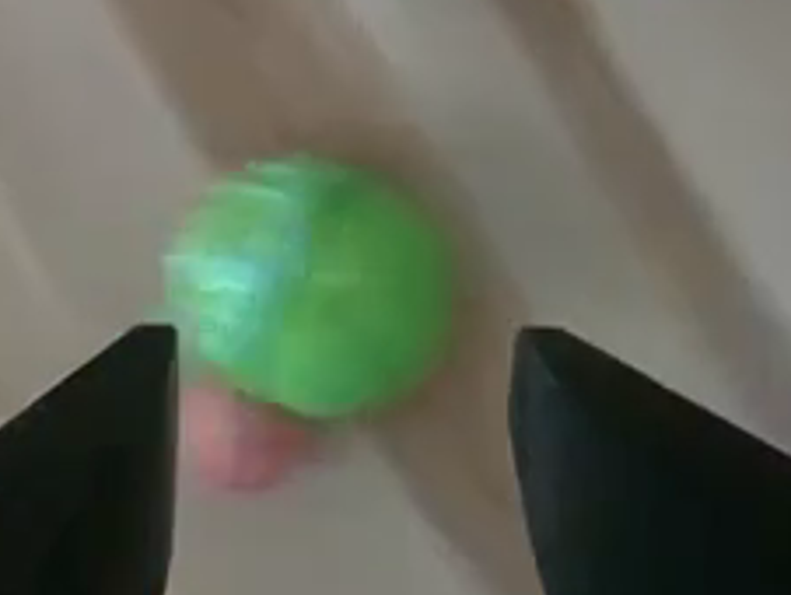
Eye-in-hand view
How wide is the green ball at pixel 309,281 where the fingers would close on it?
I'd estimate 5.6cm.
